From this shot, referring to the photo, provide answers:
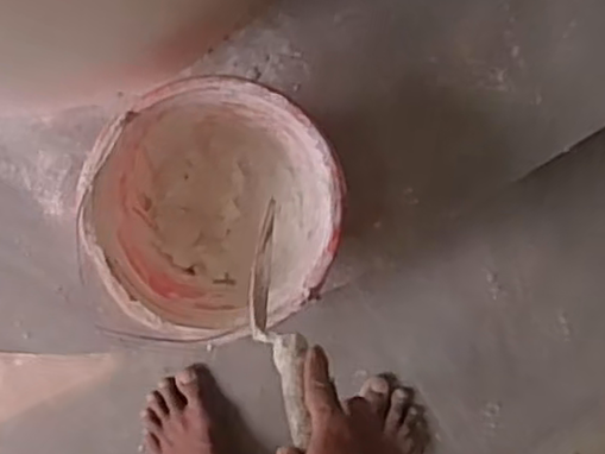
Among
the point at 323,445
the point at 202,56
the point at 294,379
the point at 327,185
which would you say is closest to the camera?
the point at 323,445

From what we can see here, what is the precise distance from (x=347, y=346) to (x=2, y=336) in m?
0.433

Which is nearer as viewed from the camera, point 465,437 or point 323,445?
point 323,445

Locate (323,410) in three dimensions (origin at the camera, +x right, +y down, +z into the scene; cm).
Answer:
(1.4, 11.9, 55.1)

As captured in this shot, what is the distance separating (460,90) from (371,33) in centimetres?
11.7

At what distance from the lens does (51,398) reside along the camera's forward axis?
1138 mm

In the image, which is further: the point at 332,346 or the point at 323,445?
the point at 332,346

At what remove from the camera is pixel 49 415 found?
1.142 metres

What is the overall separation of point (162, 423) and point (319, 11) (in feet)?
1.864

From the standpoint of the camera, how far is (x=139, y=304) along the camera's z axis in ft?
2.622

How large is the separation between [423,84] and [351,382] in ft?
1.363

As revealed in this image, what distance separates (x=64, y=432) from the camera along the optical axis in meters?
1.147

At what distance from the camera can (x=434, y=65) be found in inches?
37.02

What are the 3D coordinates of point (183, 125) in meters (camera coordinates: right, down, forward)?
(-0.128, -0.110, 0.914)

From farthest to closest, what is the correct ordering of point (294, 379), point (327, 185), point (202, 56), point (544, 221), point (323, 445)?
point (544, 221)
point (202, 56)
point (327, 185)
point (294, 379)
point (323, 445)

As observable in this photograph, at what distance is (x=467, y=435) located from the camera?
45.53 inches

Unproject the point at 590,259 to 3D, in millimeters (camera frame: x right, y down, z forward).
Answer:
(378, 43, 1111)

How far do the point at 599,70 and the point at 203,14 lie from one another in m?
0.448

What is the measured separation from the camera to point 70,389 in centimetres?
113.6

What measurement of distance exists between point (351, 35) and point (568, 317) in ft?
1.618

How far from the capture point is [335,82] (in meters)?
0.949

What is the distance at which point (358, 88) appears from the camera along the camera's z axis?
37.49 inches

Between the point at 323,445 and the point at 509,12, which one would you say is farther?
the point at 509,12
